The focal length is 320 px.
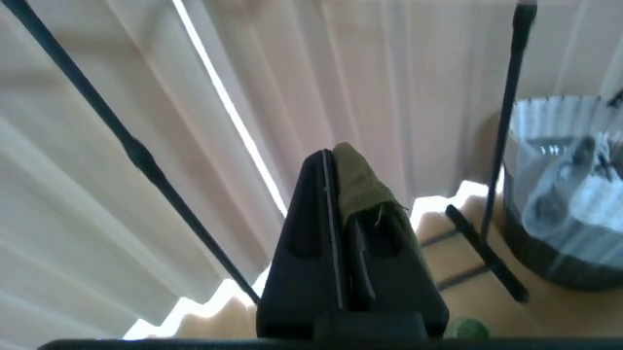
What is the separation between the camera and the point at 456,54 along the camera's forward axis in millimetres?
787

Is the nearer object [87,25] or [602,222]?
[87,25]

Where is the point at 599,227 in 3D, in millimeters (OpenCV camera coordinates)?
(658, 127, 706)

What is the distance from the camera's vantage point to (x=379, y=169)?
976 millimetres

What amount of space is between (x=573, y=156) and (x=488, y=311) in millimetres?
549

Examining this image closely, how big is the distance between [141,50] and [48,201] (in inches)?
17.65

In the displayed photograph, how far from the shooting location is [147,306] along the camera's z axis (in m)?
1.082

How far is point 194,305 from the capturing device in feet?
3.881

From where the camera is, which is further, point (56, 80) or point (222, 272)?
point (222, 272)

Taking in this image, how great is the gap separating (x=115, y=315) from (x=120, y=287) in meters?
0.146

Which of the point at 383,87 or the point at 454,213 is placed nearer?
the point at 383,87

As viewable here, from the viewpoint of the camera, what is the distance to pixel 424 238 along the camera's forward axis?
3.770 ft

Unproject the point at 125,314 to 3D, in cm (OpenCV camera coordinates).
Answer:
(-61.7, 48.2, 104.9)

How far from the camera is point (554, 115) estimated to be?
87.2cm

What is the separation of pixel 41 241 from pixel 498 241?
1343mm

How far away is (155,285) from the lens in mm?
1083

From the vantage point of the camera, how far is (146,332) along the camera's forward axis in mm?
1166

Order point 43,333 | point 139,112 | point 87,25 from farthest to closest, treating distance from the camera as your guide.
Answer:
point 43,333 > point 139,112 > point 87,25

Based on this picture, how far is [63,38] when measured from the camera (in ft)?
1.728

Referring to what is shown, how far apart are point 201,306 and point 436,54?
1151mm

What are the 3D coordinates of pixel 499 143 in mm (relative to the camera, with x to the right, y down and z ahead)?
(445, -66, 731)

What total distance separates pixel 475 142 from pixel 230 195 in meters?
0.790

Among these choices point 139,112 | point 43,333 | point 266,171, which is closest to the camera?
point 139,112
